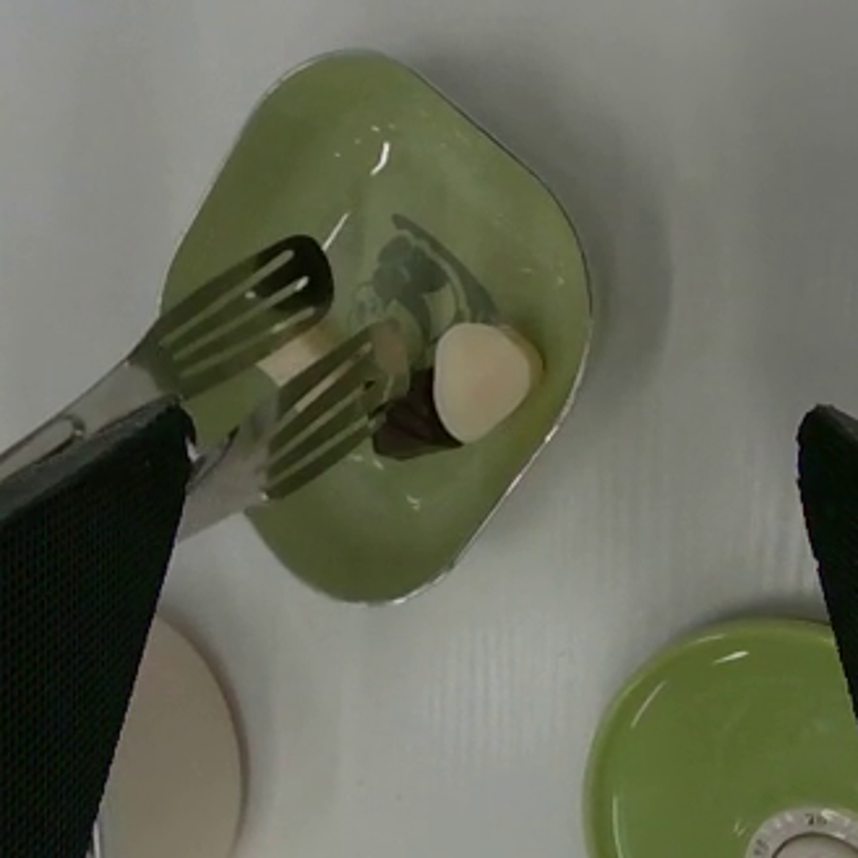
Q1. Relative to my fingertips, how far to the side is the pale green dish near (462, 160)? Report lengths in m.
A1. My estimate is 0.010 m left.

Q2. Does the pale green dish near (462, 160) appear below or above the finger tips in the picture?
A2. The pale green dish near (462, 160) appears above the finger tips in the picture.

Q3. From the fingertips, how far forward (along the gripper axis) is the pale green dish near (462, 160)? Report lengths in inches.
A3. Around 5.8 in to go.

